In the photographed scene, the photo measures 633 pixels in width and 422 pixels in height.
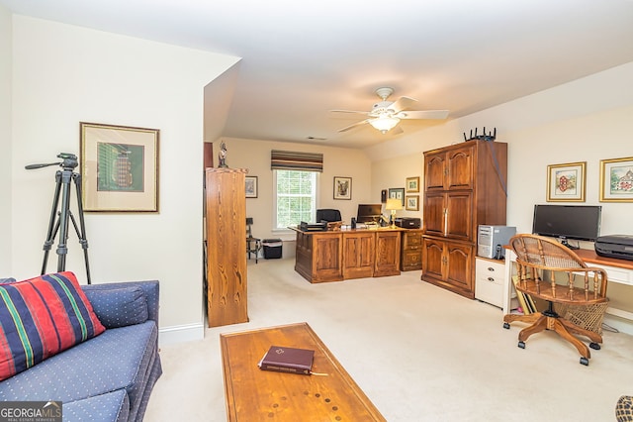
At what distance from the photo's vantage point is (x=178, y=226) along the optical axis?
2.53 m

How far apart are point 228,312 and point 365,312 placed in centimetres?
144

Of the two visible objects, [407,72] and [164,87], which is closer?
[164,87]

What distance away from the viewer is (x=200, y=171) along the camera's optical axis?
2584mm

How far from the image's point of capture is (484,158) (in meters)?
3.68

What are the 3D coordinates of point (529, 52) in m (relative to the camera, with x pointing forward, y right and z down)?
(2.46, 1.79, -1.33)

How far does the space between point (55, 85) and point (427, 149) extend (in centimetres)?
497

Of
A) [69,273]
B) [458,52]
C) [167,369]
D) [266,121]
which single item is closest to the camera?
[69,273]

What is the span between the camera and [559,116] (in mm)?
3301

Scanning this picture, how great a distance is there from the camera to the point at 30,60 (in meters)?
2.12

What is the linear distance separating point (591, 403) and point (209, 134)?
17.1 feet

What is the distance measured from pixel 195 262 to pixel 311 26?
6.97 feet

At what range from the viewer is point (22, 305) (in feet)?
4.40

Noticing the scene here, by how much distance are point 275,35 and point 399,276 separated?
3842 millimetres

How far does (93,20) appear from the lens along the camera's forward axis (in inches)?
83.0

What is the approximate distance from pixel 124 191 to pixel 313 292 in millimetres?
2486

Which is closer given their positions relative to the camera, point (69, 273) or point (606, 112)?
point (69, 273)

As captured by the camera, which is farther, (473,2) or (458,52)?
(458,52)

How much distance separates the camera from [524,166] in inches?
145

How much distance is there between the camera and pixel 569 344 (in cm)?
251

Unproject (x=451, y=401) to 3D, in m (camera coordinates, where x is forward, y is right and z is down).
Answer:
(1.79, 0.83, 1.16)

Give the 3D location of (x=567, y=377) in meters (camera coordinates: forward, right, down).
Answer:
(2.04, 1.75, 1.16)

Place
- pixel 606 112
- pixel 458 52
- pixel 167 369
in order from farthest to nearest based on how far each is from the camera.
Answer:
pixel 606 112 > pixel 458 52 > pixel 167 369
